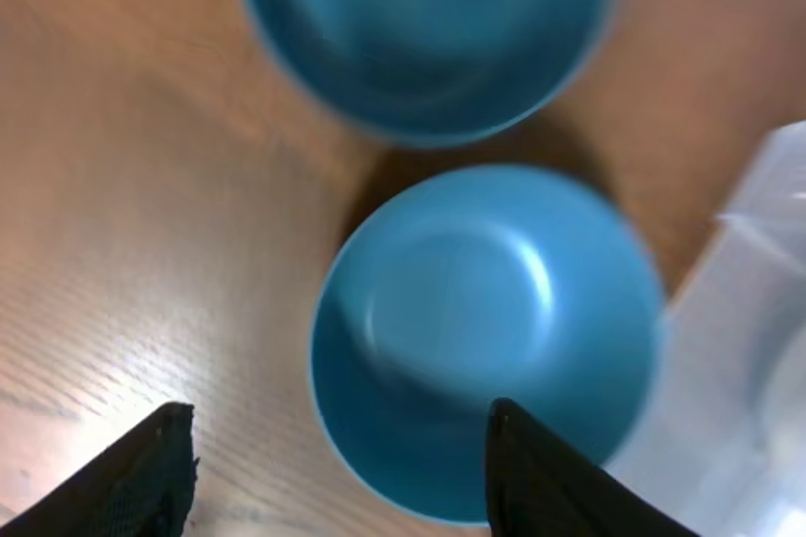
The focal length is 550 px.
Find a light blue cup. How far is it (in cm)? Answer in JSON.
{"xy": [493, 295], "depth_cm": 31.0}
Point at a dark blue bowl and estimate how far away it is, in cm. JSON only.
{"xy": [433, 26], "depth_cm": 29.4}
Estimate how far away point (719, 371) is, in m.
0.33
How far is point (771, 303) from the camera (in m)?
0.33
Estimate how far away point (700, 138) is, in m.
0.32
